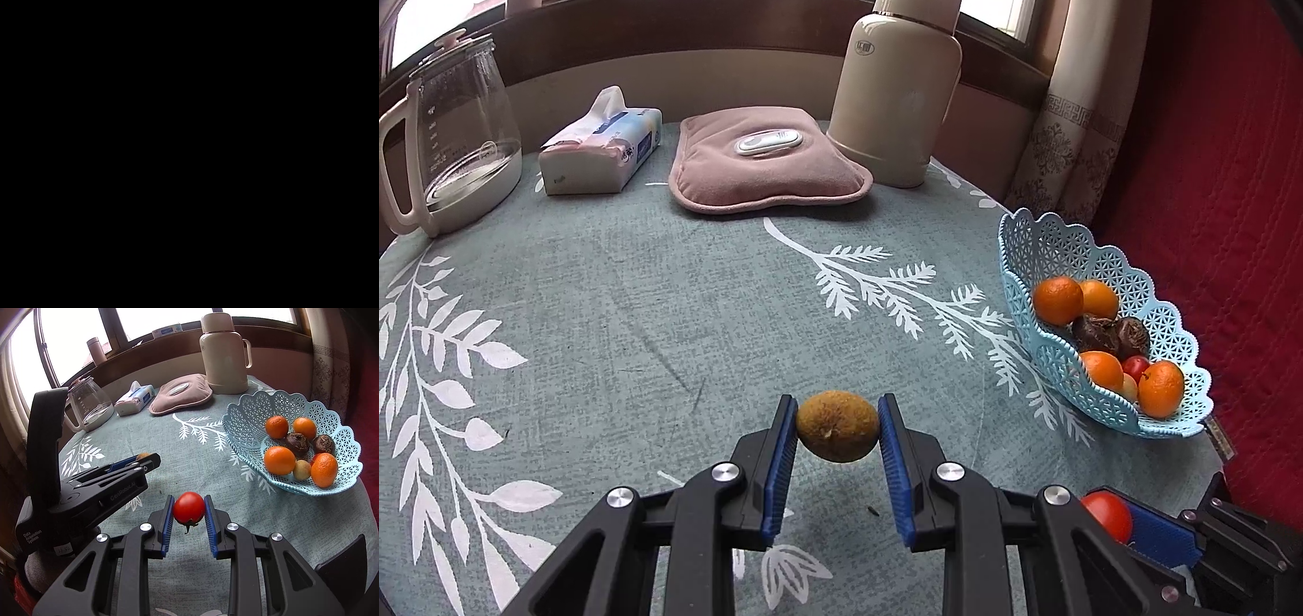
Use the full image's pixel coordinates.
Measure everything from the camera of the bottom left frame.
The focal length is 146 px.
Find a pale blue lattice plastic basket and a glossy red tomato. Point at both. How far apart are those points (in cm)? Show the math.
Pale blue lattice plastic basket: pixel (249, 421), depth ≈ 22.0 cm
Glossy red tomato: pixel (189, 506), depth ≈ 10.3 cm
Offset in the image plane ≈ 14.2 cm
Depth offset = 22.0 − 10.3 = 11.7 cm
Distance = √(offset in the image plane² + depth offset²) = √(14.2² + 11.7²) = 18.4 cm
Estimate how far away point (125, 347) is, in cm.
53.0
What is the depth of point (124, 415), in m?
0.429
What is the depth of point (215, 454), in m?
0.216
